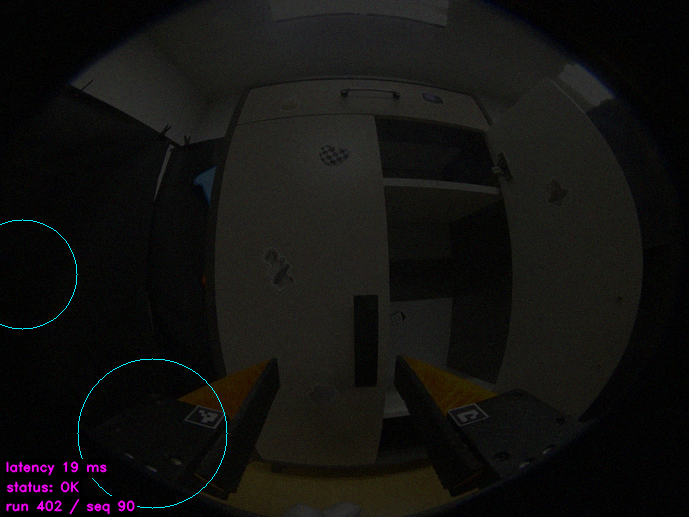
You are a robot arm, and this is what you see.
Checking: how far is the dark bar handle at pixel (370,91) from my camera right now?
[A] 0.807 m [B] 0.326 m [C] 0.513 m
B
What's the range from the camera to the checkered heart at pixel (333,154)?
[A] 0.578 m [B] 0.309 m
B
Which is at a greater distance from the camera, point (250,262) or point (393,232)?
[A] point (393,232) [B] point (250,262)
A
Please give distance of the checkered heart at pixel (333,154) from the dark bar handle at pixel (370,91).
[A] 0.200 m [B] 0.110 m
A
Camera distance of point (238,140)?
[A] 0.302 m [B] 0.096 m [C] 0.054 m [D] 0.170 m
A
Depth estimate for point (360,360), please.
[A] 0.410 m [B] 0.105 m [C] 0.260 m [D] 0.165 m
C
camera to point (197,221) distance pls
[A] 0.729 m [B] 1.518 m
A
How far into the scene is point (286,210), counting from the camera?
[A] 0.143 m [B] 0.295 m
B
